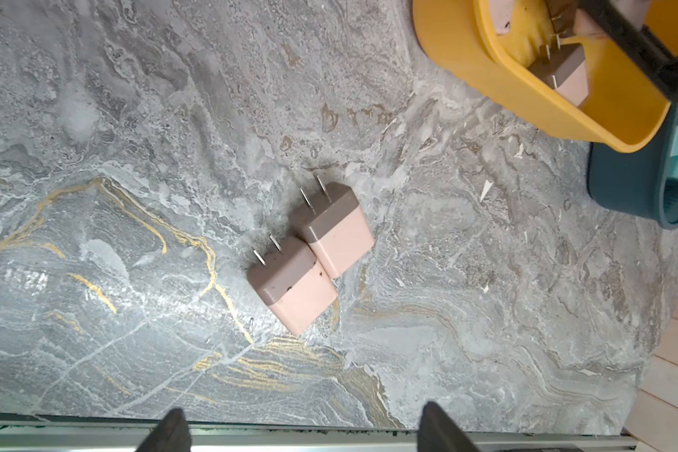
Left or right of the claw is the yellow tub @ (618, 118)? -> Right.
up/down in my cam frame to face the yellow tub -> Up.
